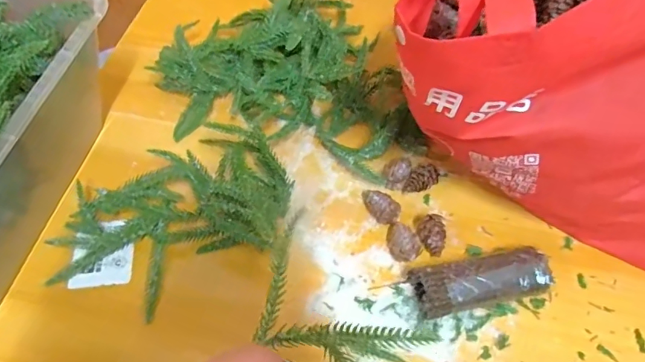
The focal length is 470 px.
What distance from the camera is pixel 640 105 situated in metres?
0.309

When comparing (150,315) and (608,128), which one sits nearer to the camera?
(608,128)

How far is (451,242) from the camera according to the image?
0.402 meters

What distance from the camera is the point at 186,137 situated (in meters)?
0.460

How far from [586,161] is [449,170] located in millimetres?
130

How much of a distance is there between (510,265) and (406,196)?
0.106m

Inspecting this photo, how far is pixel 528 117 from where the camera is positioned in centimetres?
31.2

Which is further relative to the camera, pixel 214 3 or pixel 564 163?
pixel 214 3

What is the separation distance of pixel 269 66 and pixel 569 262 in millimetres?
330

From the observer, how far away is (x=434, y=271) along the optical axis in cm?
36.2

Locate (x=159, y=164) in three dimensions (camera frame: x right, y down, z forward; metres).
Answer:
(-0.156, -0.016, 0.445)

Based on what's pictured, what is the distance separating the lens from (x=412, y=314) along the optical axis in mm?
365

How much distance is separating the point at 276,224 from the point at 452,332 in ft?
0.538

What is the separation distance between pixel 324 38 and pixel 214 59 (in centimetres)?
11.6

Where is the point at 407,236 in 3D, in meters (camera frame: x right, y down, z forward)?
(0.070, 0.046, 0.385)

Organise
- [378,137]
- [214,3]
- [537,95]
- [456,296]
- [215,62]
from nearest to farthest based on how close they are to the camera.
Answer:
1. [537,95]
2. [456,296]
3. [378,137]
4. [215,62]
5. [214,3]

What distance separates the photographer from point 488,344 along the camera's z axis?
1.172ft

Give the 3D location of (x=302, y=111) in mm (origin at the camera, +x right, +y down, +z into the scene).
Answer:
(-18, -66, 439)

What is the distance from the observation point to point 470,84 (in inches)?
10.87

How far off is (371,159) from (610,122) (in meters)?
0.199

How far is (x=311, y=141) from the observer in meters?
0.461

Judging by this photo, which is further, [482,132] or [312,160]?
[312,160]

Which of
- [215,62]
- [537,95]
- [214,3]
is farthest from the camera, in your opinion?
[214,3]
